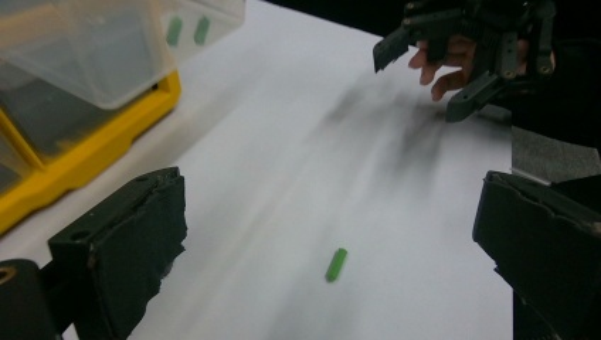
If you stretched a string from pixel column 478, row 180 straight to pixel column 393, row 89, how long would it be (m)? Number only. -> 0.152
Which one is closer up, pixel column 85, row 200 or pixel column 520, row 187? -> pixel column 520, row 187
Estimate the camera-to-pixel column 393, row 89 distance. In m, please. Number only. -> 0.386
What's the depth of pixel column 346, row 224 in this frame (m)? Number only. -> 0.248
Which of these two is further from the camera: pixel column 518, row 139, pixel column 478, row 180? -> pixel column 518, row 139
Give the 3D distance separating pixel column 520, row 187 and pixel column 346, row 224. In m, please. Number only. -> 0.177
